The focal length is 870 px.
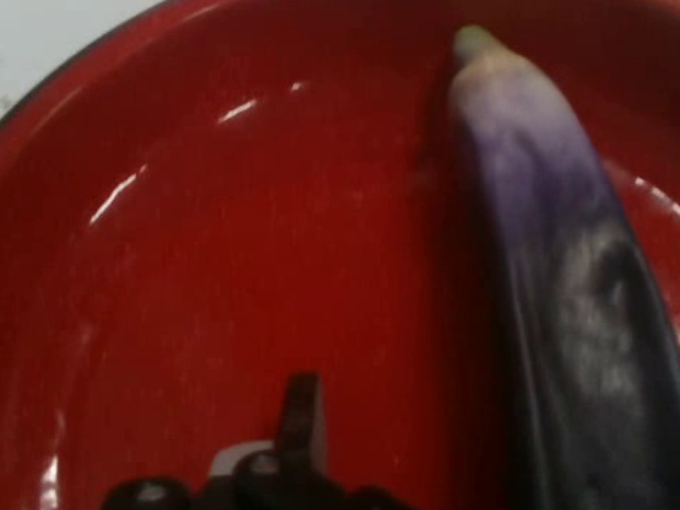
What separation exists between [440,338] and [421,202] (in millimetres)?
37

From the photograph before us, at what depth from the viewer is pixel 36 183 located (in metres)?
0.201

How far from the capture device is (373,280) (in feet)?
0.722

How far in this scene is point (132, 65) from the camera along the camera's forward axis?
20.5cm

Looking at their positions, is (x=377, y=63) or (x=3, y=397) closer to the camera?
(x=3, y=397)

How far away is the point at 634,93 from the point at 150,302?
0.136 metres

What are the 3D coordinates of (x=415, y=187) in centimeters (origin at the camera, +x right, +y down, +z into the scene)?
(2.0, -1.8, 23.0)

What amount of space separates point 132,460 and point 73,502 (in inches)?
0.58

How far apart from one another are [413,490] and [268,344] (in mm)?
48

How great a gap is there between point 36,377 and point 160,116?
0.227 ft

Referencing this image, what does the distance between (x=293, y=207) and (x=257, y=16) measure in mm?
48

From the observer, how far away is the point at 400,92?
0.776ft

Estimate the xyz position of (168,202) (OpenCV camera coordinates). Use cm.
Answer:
(-4.3, -1.3, 22.2)

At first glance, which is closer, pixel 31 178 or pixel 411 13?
pixel 31 178

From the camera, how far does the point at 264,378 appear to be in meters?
0.209

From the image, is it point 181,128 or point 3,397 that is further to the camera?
point 181,128

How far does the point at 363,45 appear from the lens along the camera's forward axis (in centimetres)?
23.0

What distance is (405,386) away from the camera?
0.693 ft

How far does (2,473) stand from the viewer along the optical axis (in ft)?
0.617

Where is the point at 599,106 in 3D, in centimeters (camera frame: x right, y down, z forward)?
(6.9, -4.0, 23.4)

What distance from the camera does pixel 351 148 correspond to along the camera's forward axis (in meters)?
0.233
